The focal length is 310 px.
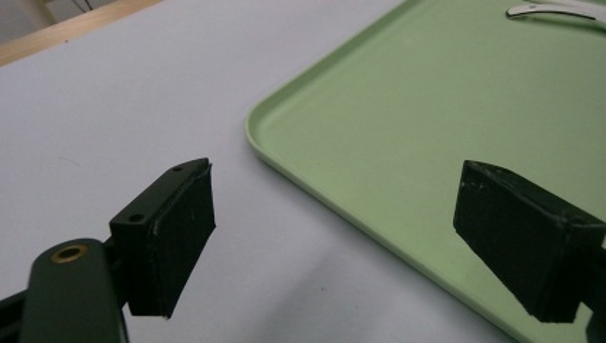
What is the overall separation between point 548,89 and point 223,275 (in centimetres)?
27.4

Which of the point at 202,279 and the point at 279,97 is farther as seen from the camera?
the point at 279,97

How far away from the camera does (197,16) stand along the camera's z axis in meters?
0.329

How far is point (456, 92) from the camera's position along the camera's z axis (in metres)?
0.242

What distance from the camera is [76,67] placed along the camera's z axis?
279mm

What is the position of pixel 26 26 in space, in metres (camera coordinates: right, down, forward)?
(-0.965, -0.508, 1.078)

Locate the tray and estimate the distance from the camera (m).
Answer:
(399, 129), 0.219 m

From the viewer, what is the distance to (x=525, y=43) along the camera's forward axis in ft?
0.918

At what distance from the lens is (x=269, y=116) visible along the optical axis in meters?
0.226

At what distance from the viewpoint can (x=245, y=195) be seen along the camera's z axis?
0.632ft

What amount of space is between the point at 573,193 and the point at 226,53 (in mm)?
282

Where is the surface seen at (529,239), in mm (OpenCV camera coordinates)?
(53, 16, 72)

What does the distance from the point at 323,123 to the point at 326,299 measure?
12.0cm

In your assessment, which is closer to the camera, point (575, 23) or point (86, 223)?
point (86, 223)

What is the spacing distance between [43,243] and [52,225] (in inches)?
0.47

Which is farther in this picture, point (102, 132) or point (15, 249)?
point (102, 132)

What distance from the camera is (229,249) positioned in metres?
0.172

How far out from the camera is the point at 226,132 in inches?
8.87
